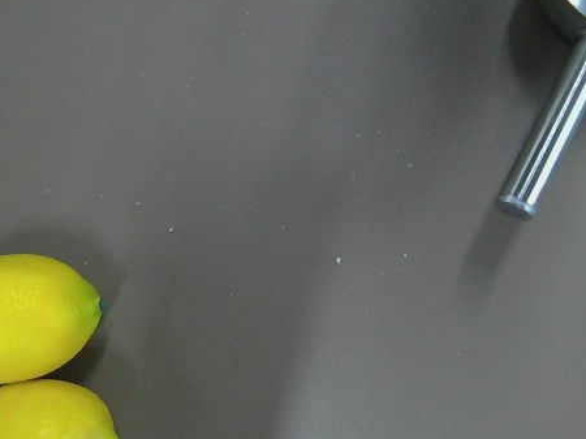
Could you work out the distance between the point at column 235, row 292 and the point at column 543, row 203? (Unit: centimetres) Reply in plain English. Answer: Measured in 3D, the distance from the point at column 235, row 292 to the point at column 543, row 203 is 17.8 cm.
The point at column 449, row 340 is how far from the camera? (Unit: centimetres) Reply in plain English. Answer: The point at column 449, row 340 appears at a camera distance of 33.1 cm.
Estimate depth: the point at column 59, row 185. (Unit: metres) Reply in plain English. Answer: From the lens, the point at column 59, row 185 is about 0.356 m away.
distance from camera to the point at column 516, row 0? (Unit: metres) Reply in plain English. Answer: The camera is separated from the point at column 516, row 0 by 0.338 m.
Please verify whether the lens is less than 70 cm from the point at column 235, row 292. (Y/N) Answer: Y
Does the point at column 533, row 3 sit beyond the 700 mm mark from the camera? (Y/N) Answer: N
